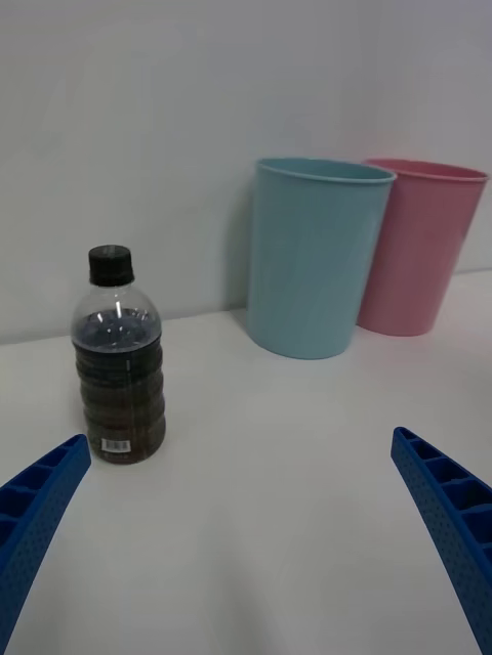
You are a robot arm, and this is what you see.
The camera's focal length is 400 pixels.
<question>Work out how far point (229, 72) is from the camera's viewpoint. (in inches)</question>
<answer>18.2</answer>
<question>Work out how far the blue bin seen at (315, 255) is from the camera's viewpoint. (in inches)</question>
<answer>17.4</answer>
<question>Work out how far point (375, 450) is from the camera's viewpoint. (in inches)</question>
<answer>14.5</answer>
